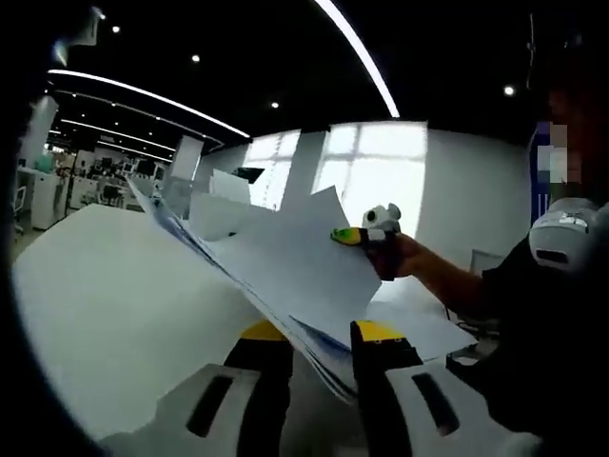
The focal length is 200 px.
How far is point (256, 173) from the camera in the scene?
2.903 m

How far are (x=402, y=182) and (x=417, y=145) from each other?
62.2 cm

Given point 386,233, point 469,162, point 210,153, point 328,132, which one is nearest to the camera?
point 386,233

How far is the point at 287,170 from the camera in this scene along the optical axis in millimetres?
3763

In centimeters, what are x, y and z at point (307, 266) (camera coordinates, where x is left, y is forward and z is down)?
(1.4, 26.8, 5.1)

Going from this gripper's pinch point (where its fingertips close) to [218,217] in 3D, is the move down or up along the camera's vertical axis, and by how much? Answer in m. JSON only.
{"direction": "up", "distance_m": 0.083}

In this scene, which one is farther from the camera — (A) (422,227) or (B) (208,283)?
(A) (422,227)

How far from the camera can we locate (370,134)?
290.2 centimetres

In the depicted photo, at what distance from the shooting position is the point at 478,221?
188.3 cm

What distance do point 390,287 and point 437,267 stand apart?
0.740 ft

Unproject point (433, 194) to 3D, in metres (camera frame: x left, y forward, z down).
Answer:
(-1.496, 2.280, -0.439)

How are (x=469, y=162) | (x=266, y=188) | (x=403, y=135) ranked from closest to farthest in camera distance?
1. (x=469, y=162)
2. (x=403, y=135)
3. (x=266, y=188)

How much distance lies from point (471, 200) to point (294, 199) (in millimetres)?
2832

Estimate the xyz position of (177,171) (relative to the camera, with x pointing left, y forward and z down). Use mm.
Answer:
(3934, 4436, -1581)

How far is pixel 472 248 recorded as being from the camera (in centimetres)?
189.7

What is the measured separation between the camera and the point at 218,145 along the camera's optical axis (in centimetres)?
546.8

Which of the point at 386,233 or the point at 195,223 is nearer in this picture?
the point at 386,233

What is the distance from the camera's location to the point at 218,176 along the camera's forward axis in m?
0.823

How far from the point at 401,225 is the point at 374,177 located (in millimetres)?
810

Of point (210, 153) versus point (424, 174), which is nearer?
point (424, 174)

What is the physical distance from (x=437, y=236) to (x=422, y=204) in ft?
1.535

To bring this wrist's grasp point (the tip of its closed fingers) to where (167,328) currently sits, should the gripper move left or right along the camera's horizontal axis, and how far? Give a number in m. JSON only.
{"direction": "left", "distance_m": 0.141}

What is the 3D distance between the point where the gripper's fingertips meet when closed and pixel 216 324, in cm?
13.2

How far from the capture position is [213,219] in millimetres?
530

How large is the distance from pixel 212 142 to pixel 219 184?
5951 millimetres

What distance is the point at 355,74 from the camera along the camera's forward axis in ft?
7.050

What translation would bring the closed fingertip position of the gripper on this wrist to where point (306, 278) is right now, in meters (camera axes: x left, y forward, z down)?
(0.012, 0.135, 0.015)
